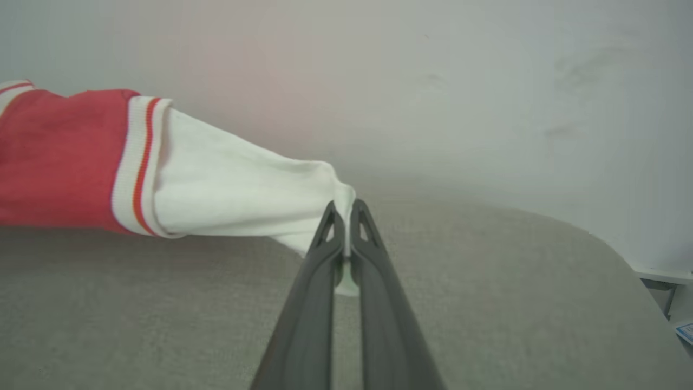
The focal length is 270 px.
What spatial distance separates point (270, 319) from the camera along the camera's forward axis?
182 mm

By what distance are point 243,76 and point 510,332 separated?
1.491 feet

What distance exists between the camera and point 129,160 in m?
0.117

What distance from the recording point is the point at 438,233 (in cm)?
26.3

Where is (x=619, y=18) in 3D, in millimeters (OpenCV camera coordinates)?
(339, -215, 300)

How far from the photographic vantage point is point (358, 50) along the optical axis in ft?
1.191

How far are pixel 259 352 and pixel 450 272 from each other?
6.48 inches

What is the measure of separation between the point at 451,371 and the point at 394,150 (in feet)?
1.162

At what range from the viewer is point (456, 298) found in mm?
213

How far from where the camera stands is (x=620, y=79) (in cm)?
34.7

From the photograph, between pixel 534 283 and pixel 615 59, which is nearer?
pixel 534 283

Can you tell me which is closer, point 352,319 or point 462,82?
point 352,319

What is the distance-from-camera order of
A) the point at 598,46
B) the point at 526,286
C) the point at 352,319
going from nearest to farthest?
the point at 352,319 < the point at 526,286 < the point at 598,46

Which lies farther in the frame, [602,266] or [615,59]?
[615,59]

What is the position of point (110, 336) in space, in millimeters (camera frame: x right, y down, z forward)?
(-150, 93, 160)

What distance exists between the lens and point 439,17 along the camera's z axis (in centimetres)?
32.6

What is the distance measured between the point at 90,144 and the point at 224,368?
143 millimetres

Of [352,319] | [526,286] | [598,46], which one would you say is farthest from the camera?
[598,46]

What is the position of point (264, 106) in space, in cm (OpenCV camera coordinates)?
(-13.4, -14.2, 43.6)

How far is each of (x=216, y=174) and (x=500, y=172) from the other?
0.495 m

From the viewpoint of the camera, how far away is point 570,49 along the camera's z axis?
33.2 cm

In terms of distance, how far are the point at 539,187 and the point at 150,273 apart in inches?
23.58

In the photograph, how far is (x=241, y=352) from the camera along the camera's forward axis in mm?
165
